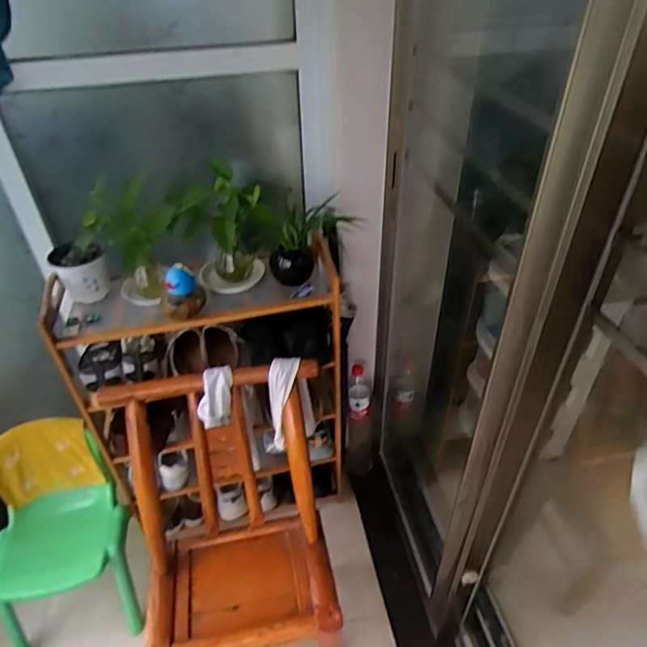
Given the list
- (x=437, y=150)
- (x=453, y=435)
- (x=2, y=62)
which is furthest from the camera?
(x=453, y=435)

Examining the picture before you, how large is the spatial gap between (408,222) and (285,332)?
0.422 meters

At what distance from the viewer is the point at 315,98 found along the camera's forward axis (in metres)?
1.110

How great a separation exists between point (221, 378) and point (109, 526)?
547 millimetres

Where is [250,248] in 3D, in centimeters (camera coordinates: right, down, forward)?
(-16.3, -16.7, 110.1)

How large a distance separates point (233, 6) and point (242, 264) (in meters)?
0.542

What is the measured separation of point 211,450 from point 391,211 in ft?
2.182

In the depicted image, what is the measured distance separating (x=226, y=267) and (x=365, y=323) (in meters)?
0.426

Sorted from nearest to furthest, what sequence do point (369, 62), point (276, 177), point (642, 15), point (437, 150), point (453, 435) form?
1. point (642, 15)
2. point (369, 62)
3. point (437, 150)
4. point (276, 177)
5. point (453, 435)

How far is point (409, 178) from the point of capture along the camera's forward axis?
39.90 inches

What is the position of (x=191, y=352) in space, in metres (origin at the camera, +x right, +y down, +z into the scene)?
(-0.314, 0.068, 1.174)

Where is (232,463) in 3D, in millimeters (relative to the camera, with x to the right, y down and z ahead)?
(-202, 309, 1095)

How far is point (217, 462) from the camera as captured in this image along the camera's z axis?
1090 mm

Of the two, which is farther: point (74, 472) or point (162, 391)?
point (74, 472)

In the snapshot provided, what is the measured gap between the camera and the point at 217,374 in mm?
1023

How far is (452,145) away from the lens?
3.522 ft

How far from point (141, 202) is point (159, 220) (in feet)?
0.210

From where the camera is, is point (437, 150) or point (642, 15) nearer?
point (642, 15)

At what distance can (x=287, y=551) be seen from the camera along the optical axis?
3.625 feet

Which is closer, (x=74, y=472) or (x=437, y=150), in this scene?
(x=437, y=150)

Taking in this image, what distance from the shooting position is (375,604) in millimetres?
1329

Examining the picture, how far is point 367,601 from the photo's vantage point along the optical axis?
1.342 meters

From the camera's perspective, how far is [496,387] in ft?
2.330
